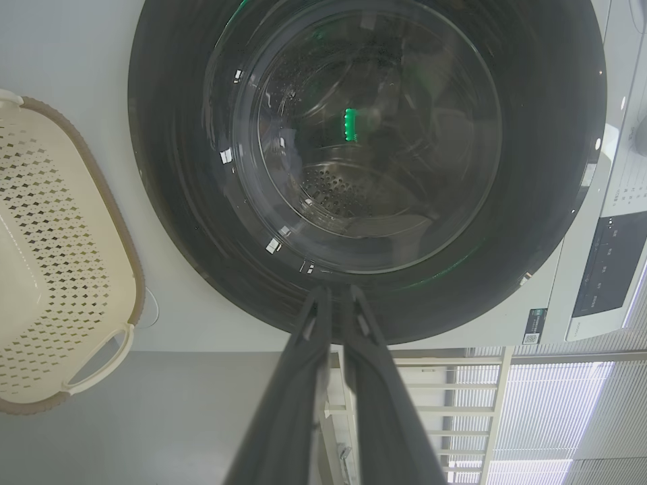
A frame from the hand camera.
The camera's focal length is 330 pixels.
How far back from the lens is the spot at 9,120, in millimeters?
approx. 392 mm
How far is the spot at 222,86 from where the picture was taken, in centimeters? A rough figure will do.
approx. 39 cm
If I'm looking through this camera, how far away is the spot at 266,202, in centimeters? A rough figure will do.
approx. 44 cm
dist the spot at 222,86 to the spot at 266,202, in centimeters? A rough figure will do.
approx. 14 cm
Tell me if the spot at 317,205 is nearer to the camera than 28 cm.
no
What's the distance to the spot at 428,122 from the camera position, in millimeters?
approx. 393 mm
